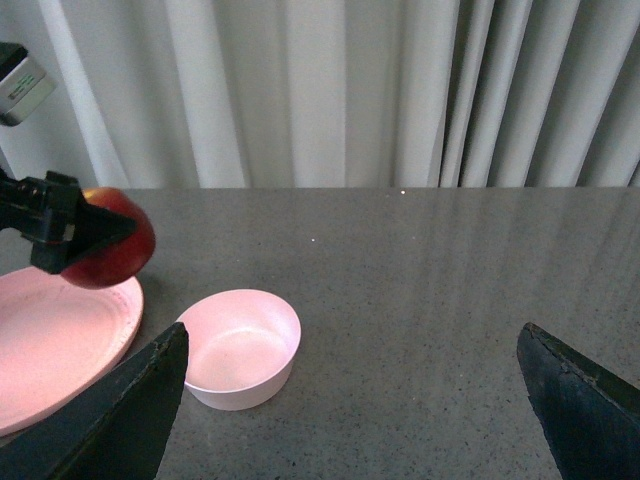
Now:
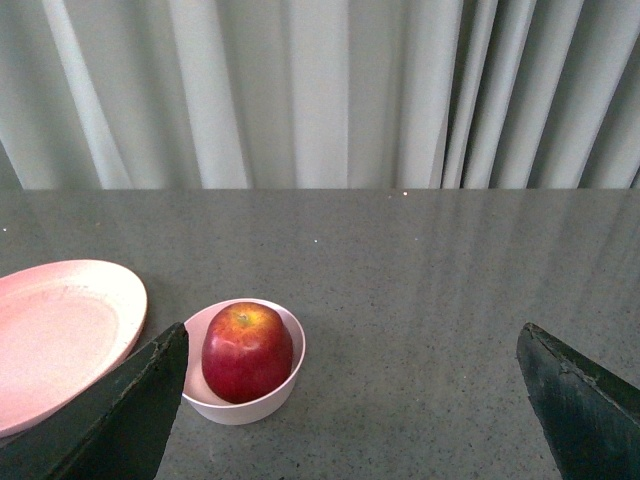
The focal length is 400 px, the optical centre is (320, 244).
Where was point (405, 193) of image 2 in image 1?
[403, 192]
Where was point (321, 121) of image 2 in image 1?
[318, 120]
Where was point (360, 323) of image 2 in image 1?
[357, 322]
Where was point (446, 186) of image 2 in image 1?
[444, 185]
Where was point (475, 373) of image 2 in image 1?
[472, 371]
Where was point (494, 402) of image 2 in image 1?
[491, 400]
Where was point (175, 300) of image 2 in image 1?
[172, 299]
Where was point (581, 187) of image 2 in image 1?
[579, 185]
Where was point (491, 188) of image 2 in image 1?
[489, 186]
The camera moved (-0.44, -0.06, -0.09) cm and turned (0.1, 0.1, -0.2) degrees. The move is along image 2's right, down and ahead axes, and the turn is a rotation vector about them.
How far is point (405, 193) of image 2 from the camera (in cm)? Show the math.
Same point in image 1: (403, 192)
Lens distortion: small
Without the rotation = (403, 192) rotated by (-0.1, -0.1, 0.2) degrees = (402, 193)
Parallax in x = 402 - 405 = -3 px, too small to triangulate
Estimated depth: about 72.0 cm
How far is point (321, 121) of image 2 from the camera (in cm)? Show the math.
Same point in image 1: (318, 120)
Lens distortion: small
Without the rotation = (318, 120) rotated by (-0.1, -0.1, 0.2) degrees = (318, 121)
Parallax in x = 318 - 321 = -3 px, too small to triangulate
Estimated depth: about 65.6 cm
